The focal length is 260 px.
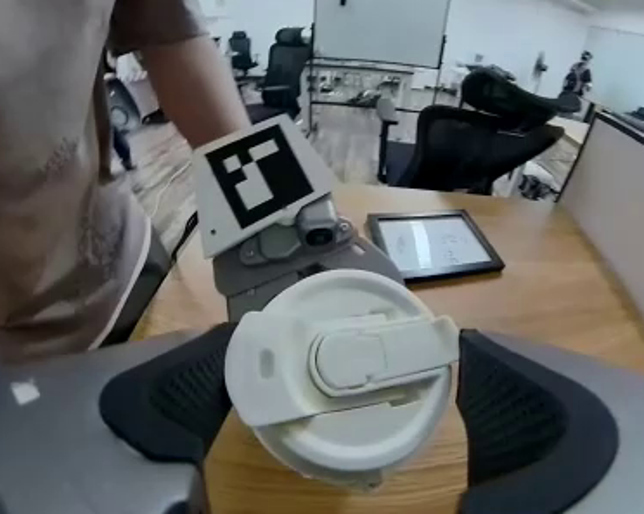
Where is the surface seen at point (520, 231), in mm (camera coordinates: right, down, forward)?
(400, -39, 442)

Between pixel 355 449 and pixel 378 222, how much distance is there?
40.6cm

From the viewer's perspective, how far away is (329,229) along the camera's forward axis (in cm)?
16.2

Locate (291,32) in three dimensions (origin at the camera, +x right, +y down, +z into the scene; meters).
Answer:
(-0.312, -1.909, 1.740)

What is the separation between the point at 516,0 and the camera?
8.291 feet

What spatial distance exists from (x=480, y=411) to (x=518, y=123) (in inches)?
30.62

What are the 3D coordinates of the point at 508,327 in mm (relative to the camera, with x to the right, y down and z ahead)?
(252, 108, 312)

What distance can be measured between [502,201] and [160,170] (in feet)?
9.438

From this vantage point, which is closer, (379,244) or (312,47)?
(379,244)

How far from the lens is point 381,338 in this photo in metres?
0.083

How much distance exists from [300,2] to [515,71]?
4436 millimetres

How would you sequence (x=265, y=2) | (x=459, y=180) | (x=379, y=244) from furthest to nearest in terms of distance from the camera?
1. (x=265, y=2)
2. (x=459, y=180)
3. (x=379, y=244)

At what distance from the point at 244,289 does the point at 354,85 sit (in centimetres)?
455.8

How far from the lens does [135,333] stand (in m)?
0.323

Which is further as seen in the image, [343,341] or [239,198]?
[239,198]

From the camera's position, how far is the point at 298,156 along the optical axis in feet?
0.524

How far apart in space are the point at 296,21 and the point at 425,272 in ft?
18.076

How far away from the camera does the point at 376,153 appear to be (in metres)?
2.429

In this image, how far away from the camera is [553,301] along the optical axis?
326 millimetres

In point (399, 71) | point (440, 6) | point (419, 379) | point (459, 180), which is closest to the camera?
point (419, 379)

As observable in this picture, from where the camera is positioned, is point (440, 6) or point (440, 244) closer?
point (440, 244)

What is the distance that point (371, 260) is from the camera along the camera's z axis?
19.1 centimetres

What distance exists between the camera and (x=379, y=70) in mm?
2078
